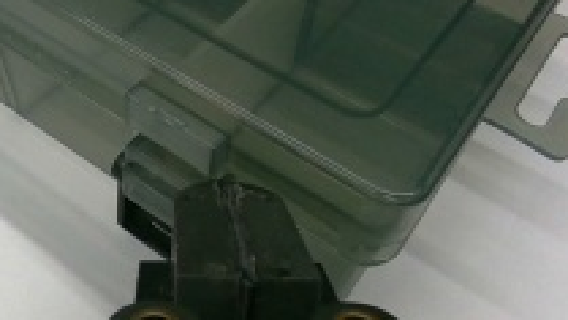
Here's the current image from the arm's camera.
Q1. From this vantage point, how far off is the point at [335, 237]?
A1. 3.6 in, roughly.

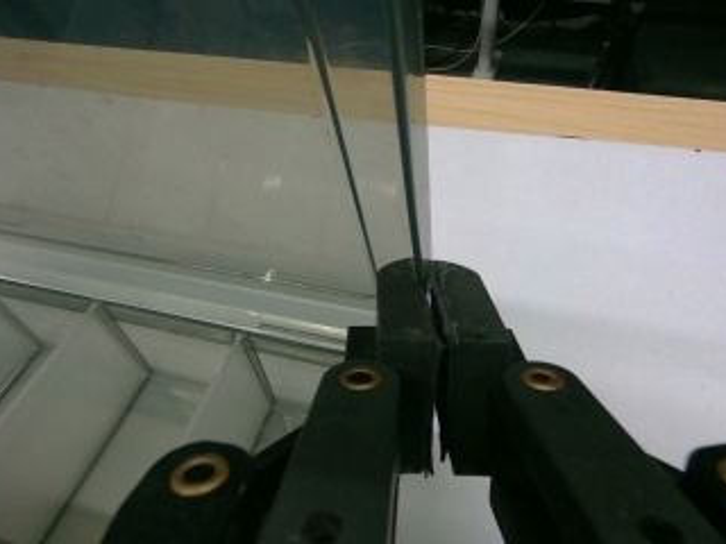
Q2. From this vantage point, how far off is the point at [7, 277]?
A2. 6.2 in, roughly.

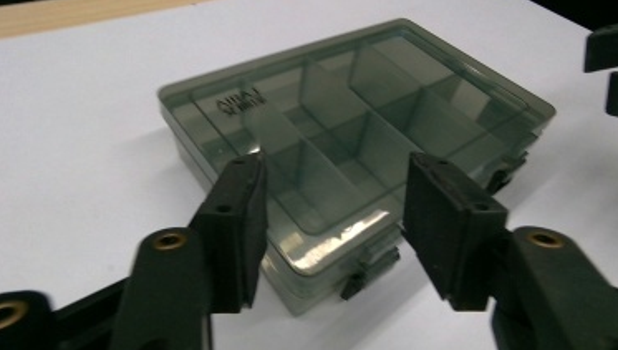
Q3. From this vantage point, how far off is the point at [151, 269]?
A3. 2.6 in, roughly.

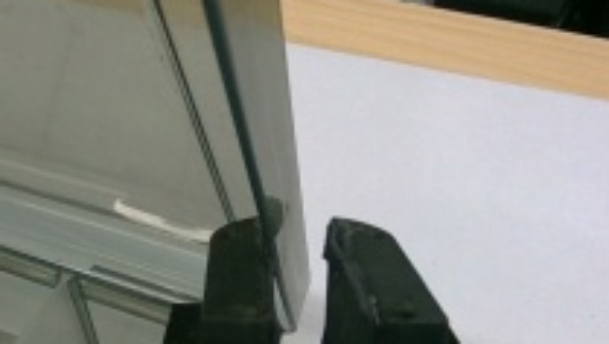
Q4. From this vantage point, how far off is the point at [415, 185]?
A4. 8.8 in, roughly.

